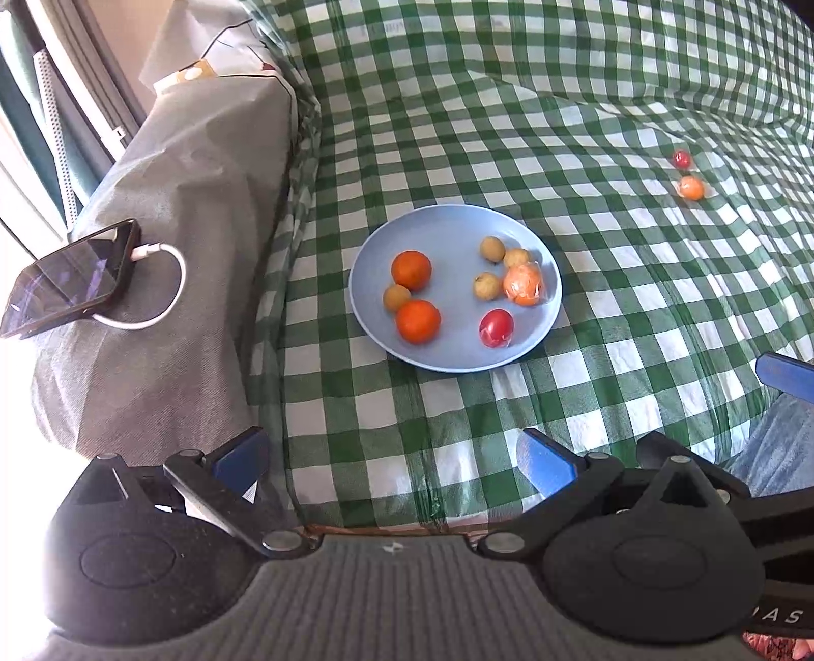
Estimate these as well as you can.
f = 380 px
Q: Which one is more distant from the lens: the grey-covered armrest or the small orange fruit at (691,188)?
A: The small orange fruit
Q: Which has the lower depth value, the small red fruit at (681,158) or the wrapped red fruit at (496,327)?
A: The wrapped red fruit
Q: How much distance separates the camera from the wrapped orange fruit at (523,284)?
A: 12.6in
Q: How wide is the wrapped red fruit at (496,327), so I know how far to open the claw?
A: 1.2in
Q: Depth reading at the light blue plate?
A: 12.7in
